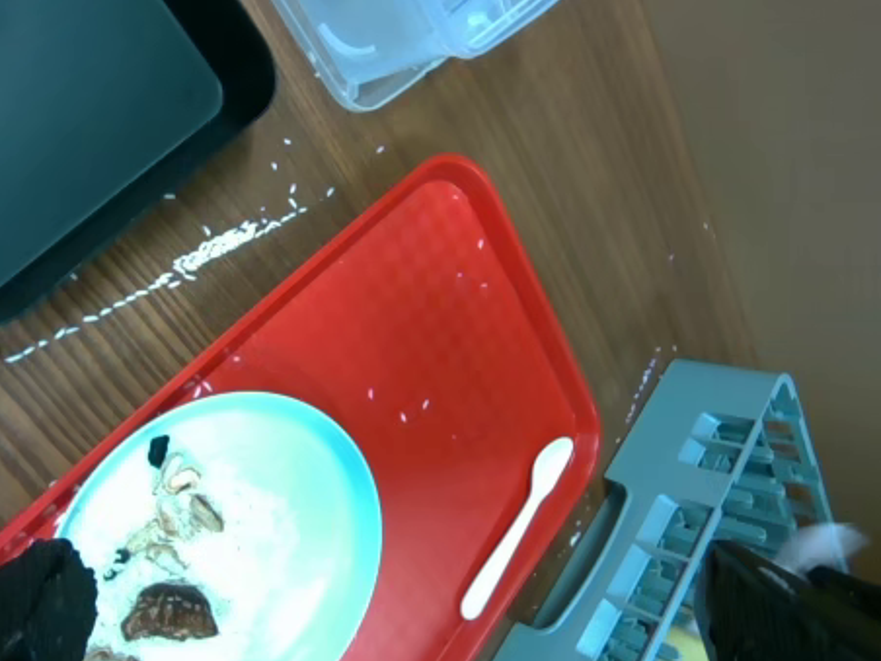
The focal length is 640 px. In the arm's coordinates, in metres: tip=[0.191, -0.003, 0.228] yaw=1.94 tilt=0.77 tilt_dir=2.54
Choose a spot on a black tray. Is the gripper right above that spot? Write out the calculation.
Black tray: at (219, 26)
Where the gripper would land: (56, 398)
Gap right in the image ≈ 0.068 m
Gap up in the image ≈ 0.175 m
Image right, in the arm's axes = (cos(yaw), sin(yaw)) = (cos(1.94), sin(1.94)) = (-0.361, 0.933)
Image up, in the arm's axes = (-sin(yaw), cos(yaw)) = (-0.933, -0.361)
Move = gap right × image right + gap up × image up = 0.068 × (-0.361, 0.933) + 0.175 × (-0.933, -0.361) = (-0.188, 0.000) m
Goal = tip + move = (0.191, -0.003) + (-0.188, 0.000) = (0.003, -0.003) m
Distance to move = √((-0.188)² + 0.000²) = 0.188 m
Lined up (within 0.02 m)? 0.188 ≥ 0.02, so no
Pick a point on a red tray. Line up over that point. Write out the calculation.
Red tray: at (404, 334)
Where the gripper would land: (56, 398)
Gap right in the image ≈ 0.202 m
Gap up in the image ≈ 0.027 m
Image right, in the arm's axes = (cos(yaw), sin(yaw)) = (cos(1.94), sin(1.94)) = (-0.361, 0.933)
Image up, in the arm's axes = (-sin(yaw), cos(yaw)) = (-0.933, -0.361)
Move = gap right × image right + gap up × image up = 0.202 × (-0.361, 0.933) + 0.027 × (-0.933, -0.361) = (-0.098, 0.179) m
Goal = tip + move = (0.191, -0.003) + (-0.098, 0.179) = (0.093, 0.176) m
Distance to move = √((-0.098)² + 0.179²) = 0.204 m
Lined up to begin with (within 0.02 m)? 0.204 ≥ 0.02, so no
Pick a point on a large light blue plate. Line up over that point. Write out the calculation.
Large light blue plate: at (266, 431)
Where the gripper would land: (56, 398)
Gap right in the image ≈ 0.100 m
Gap up in the image ≈ -0.025 m
Image right, in the arm's axes = (cos(yaw), sin(yaw)) = (cos(1.94), sin(1.94)) = (-0.361, 0.933)
Image up, in the arm's axes = (-sin(yaw), cos(yaw)) = (-0.933, -0.361)
Move = gap right × image right + gap up × image up = 0.100 × (-0.361, 0.933) + (-0.025) × (-0.933, -0.361) = (-0.013, 0.102) m
Goal = tip + move = (0.191, -0.003) + (-0.013, 0.102) = (0.178, 0.099) m
Distance to move = √((-0.013)² + 0.102²) = 0.103 m
Lined up to begin with (within 0.02 m)? 0.103 ≥ 0.02, so no
